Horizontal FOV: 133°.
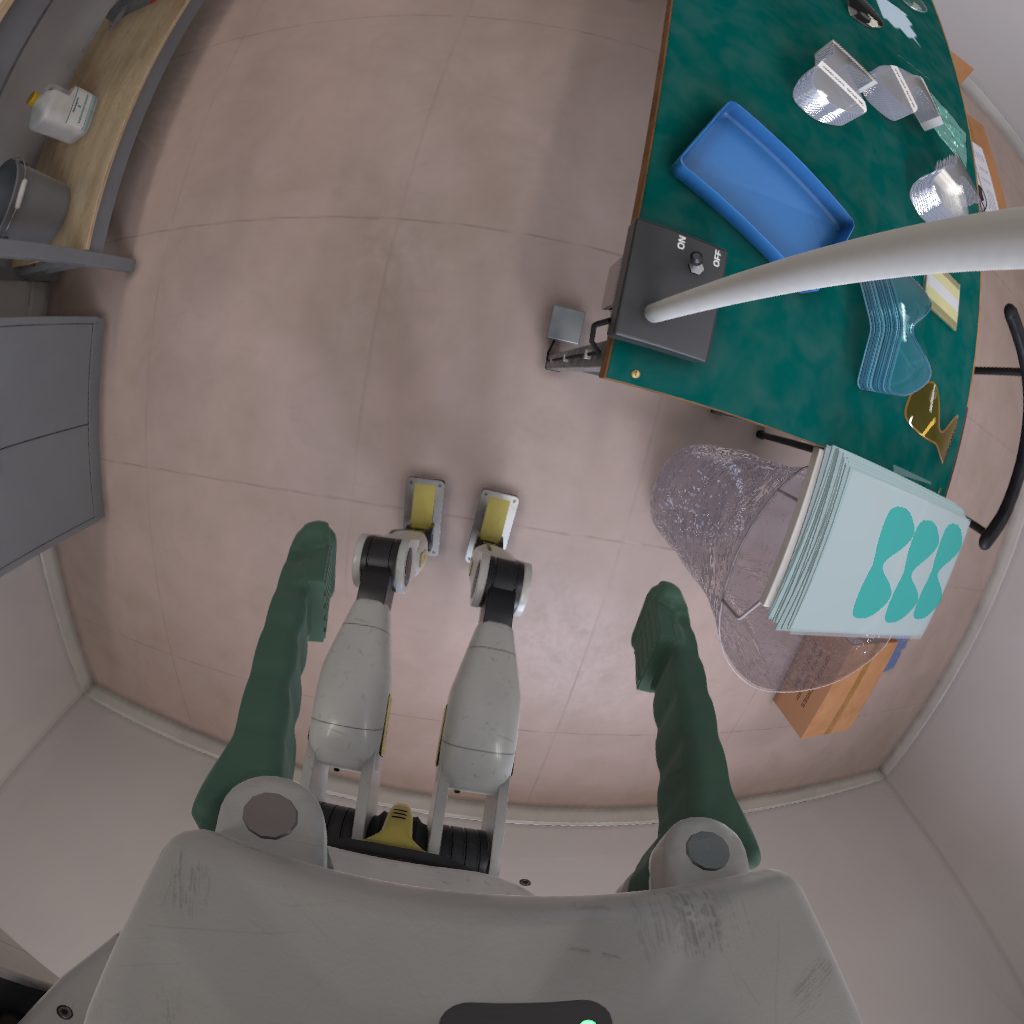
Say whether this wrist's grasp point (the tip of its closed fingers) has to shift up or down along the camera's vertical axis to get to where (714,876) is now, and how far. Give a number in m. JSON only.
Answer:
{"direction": "down", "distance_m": 0.033}

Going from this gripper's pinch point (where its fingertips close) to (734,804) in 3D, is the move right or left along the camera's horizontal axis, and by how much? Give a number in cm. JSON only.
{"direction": "right", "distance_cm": 5.6}

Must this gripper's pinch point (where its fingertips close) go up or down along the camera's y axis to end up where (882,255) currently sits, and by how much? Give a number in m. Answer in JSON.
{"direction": "up", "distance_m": 0.121}

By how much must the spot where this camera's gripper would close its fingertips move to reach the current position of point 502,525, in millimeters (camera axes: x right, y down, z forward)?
(-18, 6, 1030)

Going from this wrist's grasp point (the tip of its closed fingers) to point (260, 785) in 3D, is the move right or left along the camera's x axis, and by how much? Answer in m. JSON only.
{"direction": "left", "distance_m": 0.034}

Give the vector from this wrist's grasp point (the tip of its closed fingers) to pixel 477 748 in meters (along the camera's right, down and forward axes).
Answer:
(-0.036, 0.276, 0.342)

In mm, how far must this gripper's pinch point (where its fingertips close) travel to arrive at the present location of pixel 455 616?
1212

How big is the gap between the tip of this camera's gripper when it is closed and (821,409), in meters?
0.47

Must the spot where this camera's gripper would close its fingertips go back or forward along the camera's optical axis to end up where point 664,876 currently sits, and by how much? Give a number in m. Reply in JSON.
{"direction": "back", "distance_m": 0.120}

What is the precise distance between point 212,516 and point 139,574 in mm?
519

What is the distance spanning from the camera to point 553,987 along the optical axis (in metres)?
0.03

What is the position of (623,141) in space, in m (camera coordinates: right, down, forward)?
(0.313, -1.039, 0.903)

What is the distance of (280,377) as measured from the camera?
42.77 inches

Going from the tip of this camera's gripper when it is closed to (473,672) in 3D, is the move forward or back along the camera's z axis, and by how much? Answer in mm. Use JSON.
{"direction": "forward", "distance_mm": 411}

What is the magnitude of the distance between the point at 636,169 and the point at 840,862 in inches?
121.55

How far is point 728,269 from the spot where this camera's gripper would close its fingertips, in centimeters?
41.5

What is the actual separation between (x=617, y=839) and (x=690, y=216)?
7.047ft

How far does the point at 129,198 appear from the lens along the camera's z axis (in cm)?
82.7

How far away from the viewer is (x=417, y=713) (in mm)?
1467

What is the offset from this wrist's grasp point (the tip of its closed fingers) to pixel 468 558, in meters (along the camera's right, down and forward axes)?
(-0.116, 0.102, 1.076)
